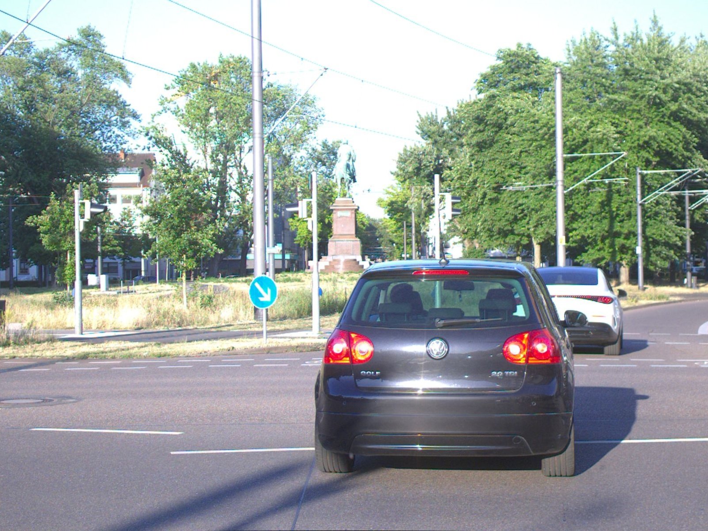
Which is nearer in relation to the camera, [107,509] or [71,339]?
[107,509]

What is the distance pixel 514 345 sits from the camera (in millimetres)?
9317

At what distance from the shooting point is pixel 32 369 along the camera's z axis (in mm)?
21997

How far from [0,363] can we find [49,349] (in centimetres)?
405

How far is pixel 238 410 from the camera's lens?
48.9 feet

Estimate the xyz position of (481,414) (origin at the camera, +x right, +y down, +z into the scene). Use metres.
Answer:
(0.77, 0.90, 9.18)

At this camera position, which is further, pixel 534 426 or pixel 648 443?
pixel 648 443

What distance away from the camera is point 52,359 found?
24.4m

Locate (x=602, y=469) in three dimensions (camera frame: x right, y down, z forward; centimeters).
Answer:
(175, 142, 1069)

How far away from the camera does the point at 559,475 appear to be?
9.54 meters

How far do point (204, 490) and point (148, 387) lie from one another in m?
8.32

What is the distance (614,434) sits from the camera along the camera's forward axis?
42.0ft

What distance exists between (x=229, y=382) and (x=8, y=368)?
523 centimetres

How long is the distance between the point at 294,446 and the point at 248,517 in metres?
3.26

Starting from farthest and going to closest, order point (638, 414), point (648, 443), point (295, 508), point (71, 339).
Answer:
point (71, 339) > point (638, 414) > point (648, 443) > point (295, 508)

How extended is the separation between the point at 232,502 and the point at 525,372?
1.95 meters

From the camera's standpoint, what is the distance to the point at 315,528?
27.9ft

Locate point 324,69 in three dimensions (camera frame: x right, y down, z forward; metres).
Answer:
(-0.83, -5.44, 42.38)

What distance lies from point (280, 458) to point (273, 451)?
42cm

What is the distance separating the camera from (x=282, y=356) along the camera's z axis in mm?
24169

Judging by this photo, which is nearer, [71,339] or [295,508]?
[295,508]

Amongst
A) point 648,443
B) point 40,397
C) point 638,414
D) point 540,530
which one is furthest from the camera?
point 40,397

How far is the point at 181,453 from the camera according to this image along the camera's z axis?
1166 centimetres
